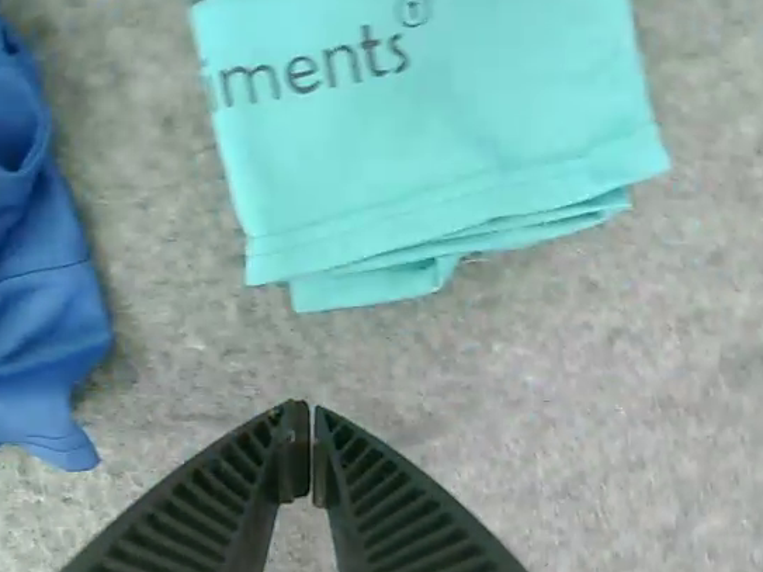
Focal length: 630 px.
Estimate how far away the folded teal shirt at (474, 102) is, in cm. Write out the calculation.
True size ≈ 14.9 cm
Edge pixels: (221, 155), (642, 67)
Apparent size = √((642 - 221)² + (155 - 67)²) = 430 px
Depth = focal length · true size / apparent size = 630 · 14.9 / 430 = 21.8 cm
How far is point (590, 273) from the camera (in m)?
0.256
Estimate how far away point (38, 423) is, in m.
0.218
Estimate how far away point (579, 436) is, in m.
0.271
